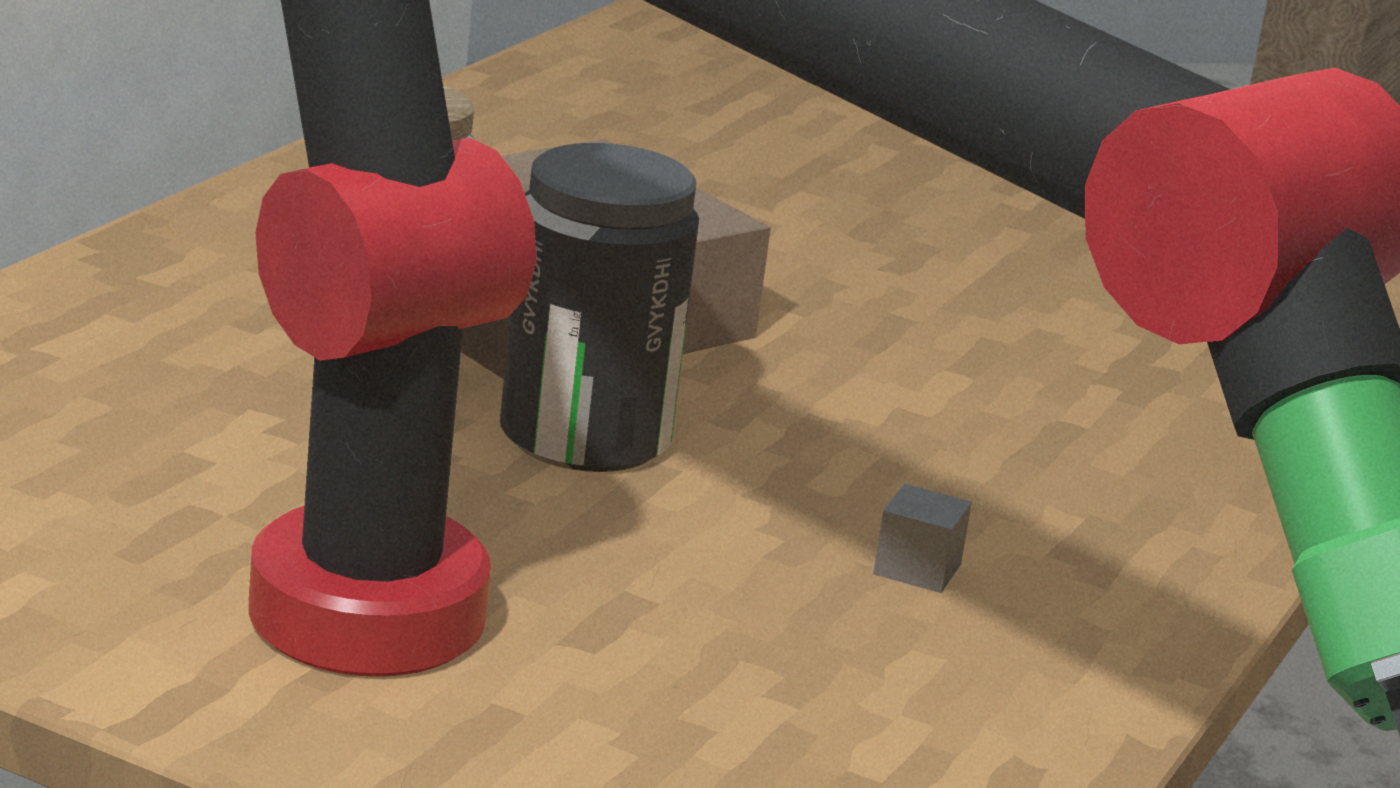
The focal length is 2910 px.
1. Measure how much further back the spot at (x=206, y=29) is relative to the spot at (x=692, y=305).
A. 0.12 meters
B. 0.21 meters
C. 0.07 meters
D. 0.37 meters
D
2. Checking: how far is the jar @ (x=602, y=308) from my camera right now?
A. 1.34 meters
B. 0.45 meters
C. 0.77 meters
A
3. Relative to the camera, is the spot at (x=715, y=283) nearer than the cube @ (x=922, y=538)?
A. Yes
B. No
B
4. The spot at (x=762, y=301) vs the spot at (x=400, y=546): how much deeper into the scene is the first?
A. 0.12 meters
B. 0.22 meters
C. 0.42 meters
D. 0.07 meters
C
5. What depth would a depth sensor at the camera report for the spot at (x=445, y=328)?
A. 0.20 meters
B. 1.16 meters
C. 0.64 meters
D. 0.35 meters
B
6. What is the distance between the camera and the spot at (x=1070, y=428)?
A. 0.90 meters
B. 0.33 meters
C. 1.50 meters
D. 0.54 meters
C
